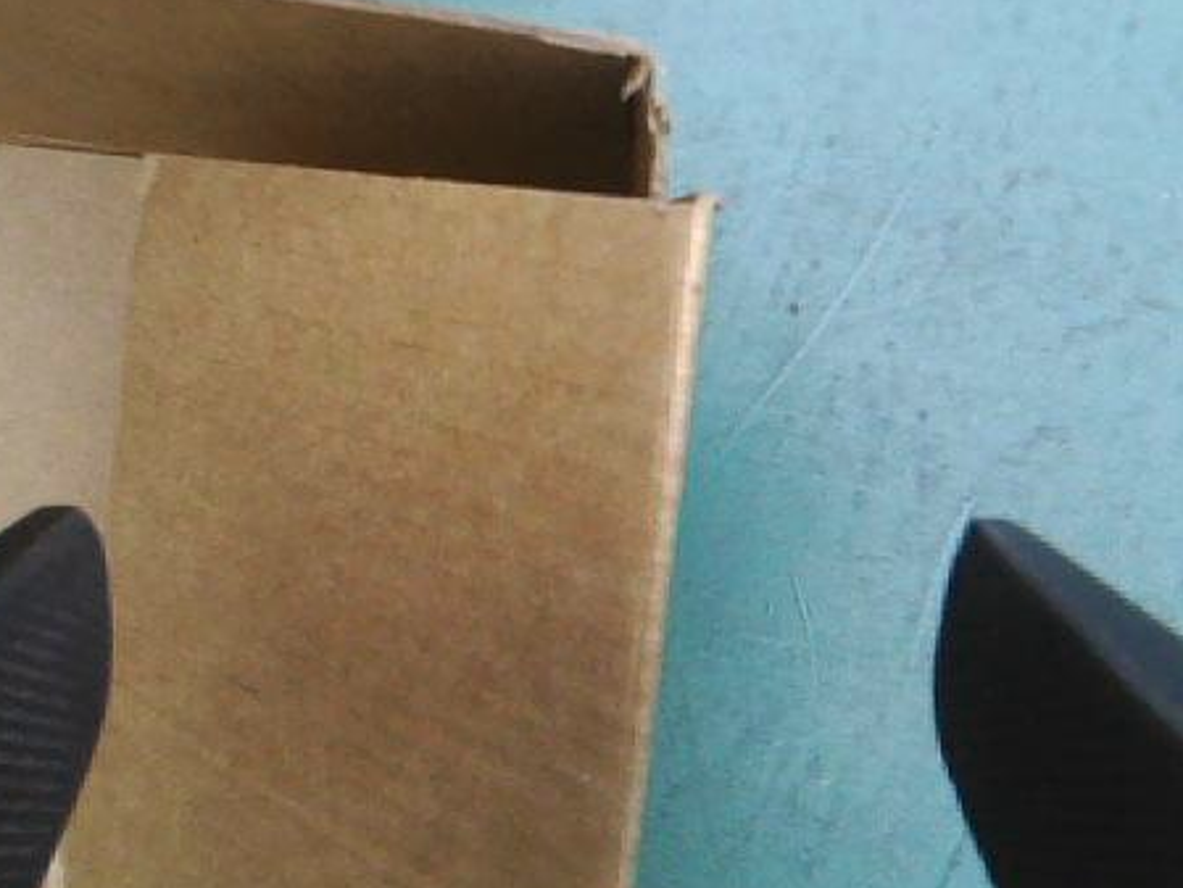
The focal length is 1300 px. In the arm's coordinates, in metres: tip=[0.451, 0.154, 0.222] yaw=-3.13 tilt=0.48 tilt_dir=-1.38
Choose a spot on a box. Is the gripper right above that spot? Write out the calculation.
Box: pixel (293, 283)
Where the gripper would land: (539, 575)
Error right in the image ≈ -0.035 m
Error up in the image ≈ 0.033 m
Image right, in the arm's axes = (cos(yaw), sin(yaw)) = (cos(-3.13), sin(-3.13)) = (-1.000, -0.012)
Image up, in the arm's axes = (-sin(yaw), cos(yaw)) = (0.012, -1.000)
Move = error right · image right + error up · image up = -0.035 · (-1.000, -0.012) + 0.033 · (0.012, -1.000) = (0.035, -0.033) m
New position = tip + move = (0.451, 0.154) + (0.035, -0.033) = (0.486, 0.121) m
Distance to move = √(0.035² + (-0.033)²) = 0.048 m
Lined up (within 0.02 m)? 0.048 ≥ 0.02, so no
